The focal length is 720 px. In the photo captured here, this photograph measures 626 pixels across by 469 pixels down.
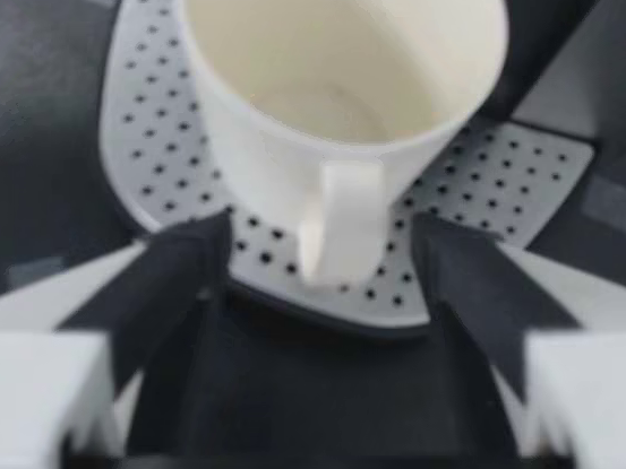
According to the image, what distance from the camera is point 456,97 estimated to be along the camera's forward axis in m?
0.195

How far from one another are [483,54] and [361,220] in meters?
0.052

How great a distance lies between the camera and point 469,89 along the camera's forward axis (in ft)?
0.601

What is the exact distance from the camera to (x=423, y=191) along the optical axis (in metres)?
0.253

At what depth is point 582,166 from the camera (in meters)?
0.263

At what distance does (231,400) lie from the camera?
253mm

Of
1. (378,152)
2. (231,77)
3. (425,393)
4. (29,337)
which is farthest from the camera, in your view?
(425,393)

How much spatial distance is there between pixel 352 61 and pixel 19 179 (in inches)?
5.15

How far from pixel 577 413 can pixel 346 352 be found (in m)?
0.208

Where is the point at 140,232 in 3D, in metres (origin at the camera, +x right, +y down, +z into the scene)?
(-0.056, -0.001, 0.236)

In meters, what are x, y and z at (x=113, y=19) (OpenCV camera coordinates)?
(-0.072, -0.078, 0.261)

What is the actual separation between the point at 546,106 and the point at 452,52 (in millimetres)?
72

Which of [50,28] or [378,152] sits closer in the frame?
[378,152]

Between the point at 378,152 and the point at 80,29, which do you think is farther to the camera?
the point at 80,29

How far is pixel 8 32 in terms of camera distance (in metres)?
0.287

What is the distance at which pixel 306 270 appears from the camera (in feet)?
0.672

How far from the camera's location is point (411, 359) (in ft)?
0.875

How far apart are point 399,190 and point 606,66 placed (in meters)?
0.078

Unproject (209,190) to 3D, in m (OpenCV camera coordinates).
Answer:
(-0.035, -0.015, 0.244)

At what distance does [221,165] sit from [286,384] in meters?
0.083

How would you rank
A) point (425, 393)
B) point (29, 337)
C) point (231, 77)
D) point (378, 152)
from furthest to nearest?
point (425, 393) → point (231, 77) → point (378, 152) → point (29, 337)

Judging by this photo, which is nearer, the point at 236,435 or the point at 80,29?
the point at 236,435

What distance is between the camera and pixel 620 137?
10.21 inches
